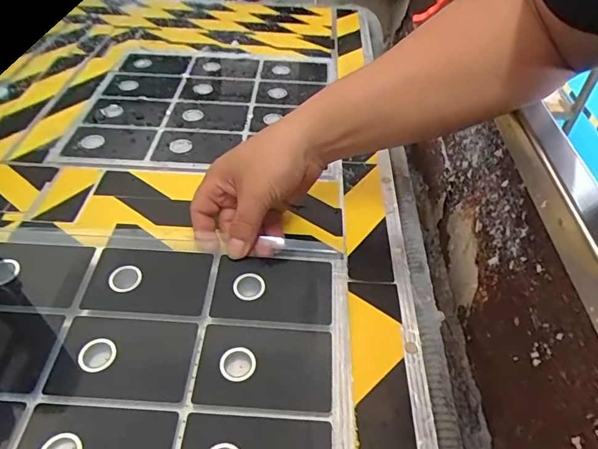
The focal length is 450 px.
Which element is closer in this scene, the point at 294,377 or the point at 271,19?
the point at 294,377

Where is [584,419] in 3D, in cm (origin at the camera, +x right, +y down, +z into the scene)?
(18.3, 12.5, 29.2)

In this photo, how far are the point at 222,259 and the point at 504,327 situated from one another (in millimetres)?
257

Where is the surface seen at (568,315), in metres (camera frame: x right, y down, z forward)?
(0.188, 0.063, 0.317)

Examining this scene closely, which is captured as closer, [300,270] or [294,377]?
[294,377]

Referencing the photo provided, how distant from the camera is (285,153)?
363 mm

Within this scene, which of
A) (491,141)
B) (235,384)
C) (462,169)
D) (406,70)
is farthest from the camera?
(462,169)

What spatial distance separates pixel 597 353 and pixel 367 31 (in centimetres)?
62.0

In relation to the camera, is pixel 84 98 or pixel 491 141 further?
pixel 84 98

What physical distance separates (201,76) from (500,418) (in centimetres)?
54.4

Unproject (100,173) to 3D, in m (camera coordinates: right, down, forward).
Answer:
(-0.206, -0.053, 0.472)

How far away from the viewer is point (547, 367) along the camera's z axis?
33.7 centimetres

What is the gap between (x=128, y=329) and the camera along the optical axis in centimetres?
34.3

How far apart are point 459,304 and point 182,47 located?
541 millimetres

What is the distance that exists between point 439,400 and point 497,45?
0.262m

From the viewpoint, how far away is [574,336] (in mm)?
309

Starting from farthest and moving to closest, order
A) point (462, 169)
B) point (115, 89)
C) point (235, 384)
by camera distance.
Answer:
point (115, 89) → point (462, 169) → point (235, 384)

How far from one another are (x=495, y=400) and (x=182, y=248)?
313mm

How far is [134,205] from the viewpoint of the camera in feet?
1.448

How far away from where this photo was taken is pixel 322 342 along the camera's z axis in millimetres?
335

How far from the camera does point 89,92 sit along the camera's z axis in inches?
23.15

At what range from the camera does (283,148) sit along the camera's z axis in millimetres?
366

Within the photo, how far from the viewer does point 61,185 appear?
1.504 ft
